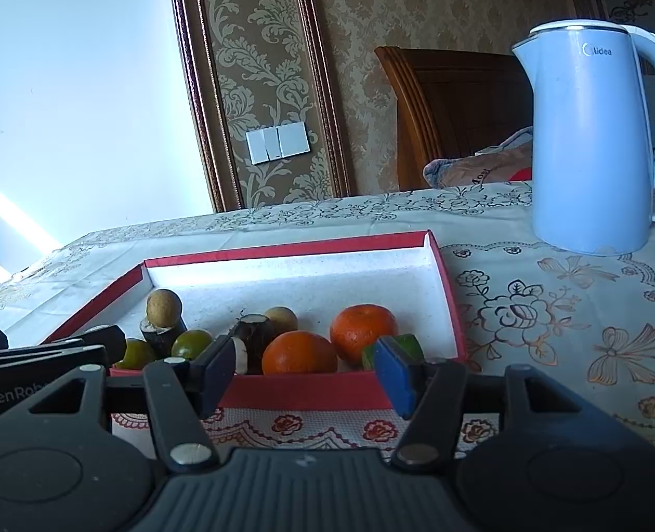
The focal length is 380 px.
| the light blue kettle located at (x=592, y=138) range from camera | 293 millimeters |
| measured depth of pixel (x=288, y=95) | 1000 millimeters |
| Euclidean distance pixel (x=288, y=95) to the light blue kettle located at (x=592, y=138) | 870 millimeters |
| Euclidean pixel (x=63, y=160)–pixel (x=27, y=51) | 336 millimeters |
| pixel (x=285, y=360) observed depth | 208 millimeters |
